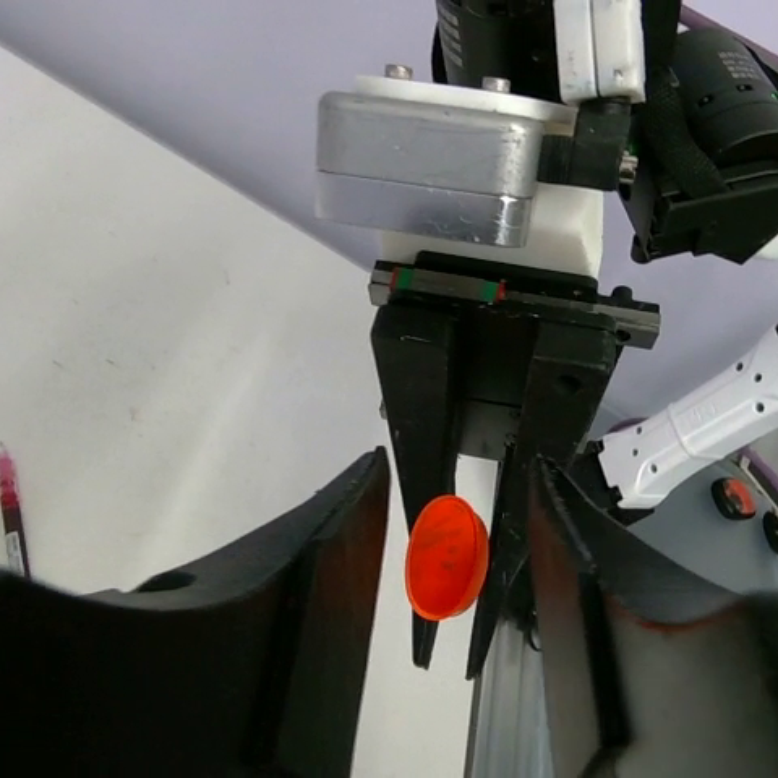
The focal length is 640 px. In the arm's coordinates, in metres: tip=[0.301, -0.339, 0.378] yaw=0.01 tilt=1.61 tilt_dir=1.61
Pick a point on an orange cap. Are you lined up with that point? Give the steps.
Orange cap: pixel (448, 550)
Where the gripper would land, going straight down: (131, 757)
Error right in the image: about 0.002 m
Error up in the image: about -0.018 m, ignoring height (the point only appears above the landing spot because of the viewpoint)
Image right, in the arm's axes = (cos(yaw), sin(yaw)) = (cos(0.01), sin(0.01)) = (1.000, 0.010)
Image up, in the arm's axes = (-sin(yaw), cos(yaw)) = (-0.010, 1.000)
Move = error right * image right + error up * image up = 0.002 * (1.000, 0.010) + (-0.018) * (-0.010, 1.000) = (0.002, -0.018) m
Target = tip + move = (0.301, -0.339) + (0.002, -0.018) = (0.303, -0.357) m
Length of the move = sqrt(0.002^2 + (-0.018)^2) = 0.018 m
Lined up (within 0.02 m)? 0.018 < 0.02, so yes
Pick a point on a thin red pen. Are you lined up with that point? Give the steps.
Thin red pen: pixel (5, 465)
Where the gripper would land, going straight down: (131, 757)
Error right in the image: about -0.137 m
Error up in the image: about 0.150 m
Image right, in the arm's axes = (cos(yaw), sin(yaw)) = (cos(0.01), sin(0.01)) = (1.000, 0.010)
Image up, in the arm's axes = (-sin(yaw), cos(yaw)) = (-0.010, 1.000)
Move = error right * image right + error up * image up = -0.137 * (1.000, 0.010) + 0.150 * (-0.010, 1.000) = (-0.139, 0.149) m
Target = tip + move = (0.301, -0.339) + (-0.139, 0.149) = (0.162, -0.190) m
Length of the move = sqrt((-0.139)^2 + 0.149^2) = 0.204 m
Lined up (within 0.02 m)? 0.204 >= 0.02, so no
